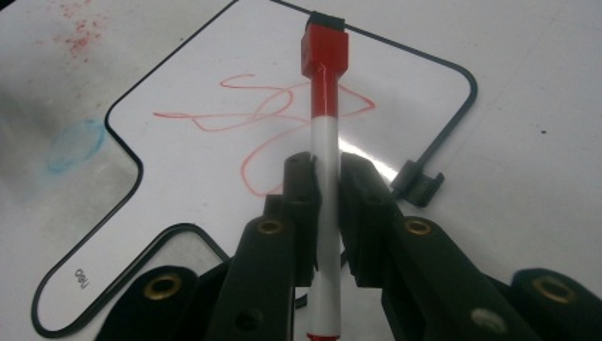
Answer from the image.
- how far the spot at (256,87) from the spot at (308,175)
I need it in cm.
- 12.9 cm
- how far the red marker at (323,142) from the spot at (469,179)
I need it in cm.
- 8.8 cm
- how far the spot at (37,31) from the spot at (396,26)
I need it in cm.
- 36.5 cm
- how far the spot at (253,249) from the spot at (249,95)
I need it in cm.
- 15.2 cm
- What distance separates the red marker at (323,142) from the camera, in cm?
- 9.6 cm
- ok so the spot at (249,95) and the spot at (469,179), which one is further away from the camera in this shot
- the spot at (249,95)
